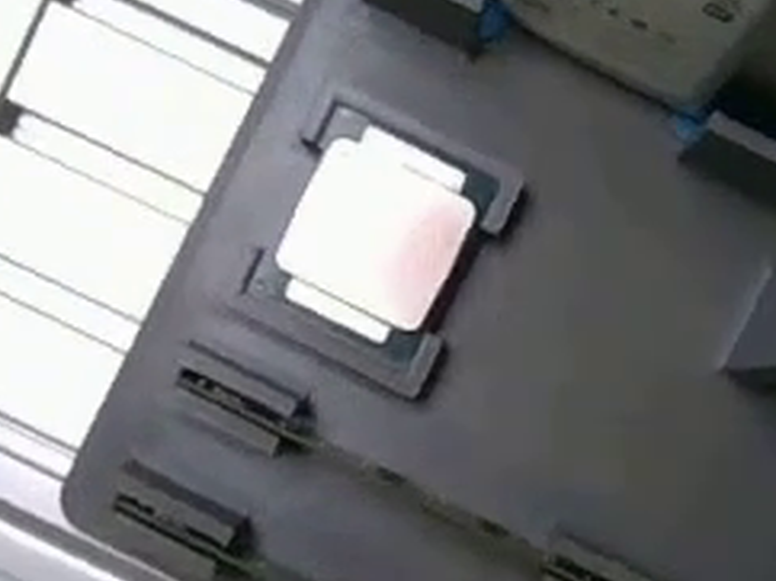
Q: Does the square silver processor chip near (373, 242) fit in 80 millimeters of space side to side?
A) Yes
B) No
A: A
